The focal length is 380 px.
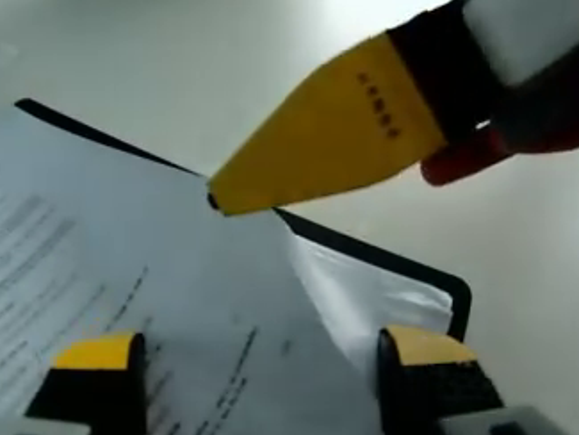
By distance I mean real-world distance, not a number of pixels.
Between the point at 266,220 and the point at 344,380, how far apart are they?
0.072m

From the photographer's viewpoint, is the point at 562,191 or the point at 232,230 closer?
the point at 232,230

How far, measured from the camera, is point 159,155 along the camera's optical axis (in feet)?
0.641

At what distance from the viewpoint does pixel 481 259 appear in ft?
0.538

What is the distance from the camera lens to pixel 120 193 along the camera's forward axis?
166 mm

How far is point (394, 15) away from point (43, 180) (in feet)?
1.235

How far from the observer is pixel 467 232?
6.85 inches

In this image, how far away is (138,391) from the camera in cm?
9.2

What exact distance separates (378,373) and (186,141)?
0.517 ft

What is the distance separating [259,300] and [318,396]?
41mm

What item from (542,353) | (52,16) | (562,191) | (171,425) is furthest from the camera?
(52,16)

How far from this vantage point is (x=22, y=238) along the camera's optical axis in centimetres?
14.4

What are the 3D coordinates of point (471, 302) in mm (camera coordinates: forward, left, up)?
(149, -80, -39)

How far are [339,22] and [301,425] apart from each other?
0.344m

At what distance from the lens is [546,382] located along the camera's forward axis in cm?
12.3

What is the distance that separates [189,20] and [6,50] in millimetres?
209

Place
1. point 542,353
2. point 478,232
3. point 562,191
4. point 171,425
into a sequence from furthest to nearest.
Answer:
point 562,191
point 478,232
point 542,353
point 171,425

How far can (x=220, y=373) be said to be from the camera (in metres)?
0.116

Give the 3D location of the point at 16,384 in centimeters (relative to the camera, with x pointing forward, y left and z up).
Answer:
(10.1, 9.7, -6.6)

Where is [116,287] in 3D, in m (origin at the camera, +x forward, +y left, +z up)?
(0.134, 0.066, -0.029)

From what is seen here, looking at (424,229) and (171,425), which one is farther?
(424,229)

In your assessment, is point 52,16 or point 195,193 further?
point 52,16

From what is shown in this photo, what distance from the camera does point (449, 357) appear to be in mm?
94
